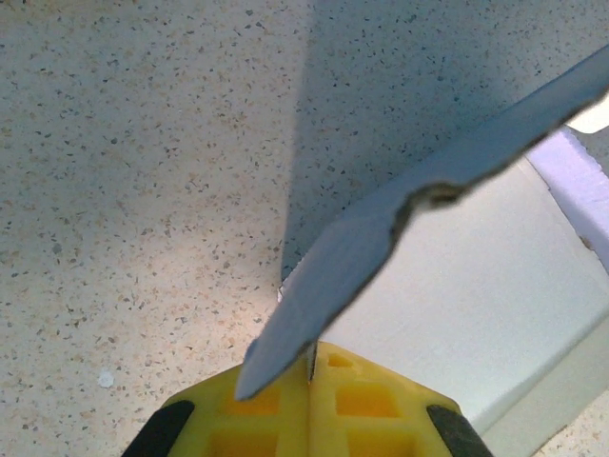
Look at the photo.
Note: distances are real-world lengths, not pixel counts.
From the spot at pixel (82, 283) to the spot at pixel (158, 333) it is 4.7 centimeters.
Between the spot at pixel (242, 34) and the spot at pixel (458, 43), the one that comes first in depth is the spot at pixel (242, 34).
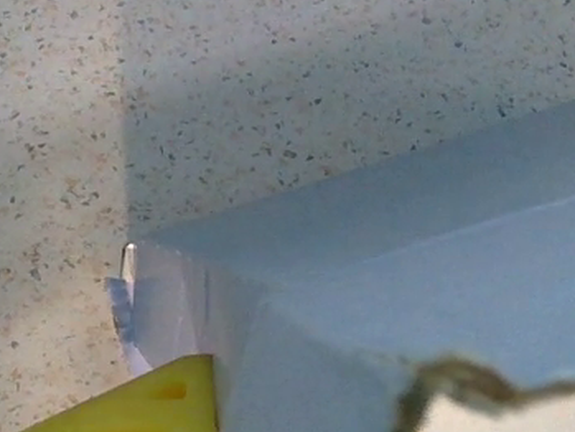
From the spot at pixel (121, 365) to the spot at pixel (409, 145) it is 13.8 centimeters.
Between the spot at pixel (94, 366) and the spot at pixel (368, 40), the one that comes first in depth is the spot at pixel (94, 366).
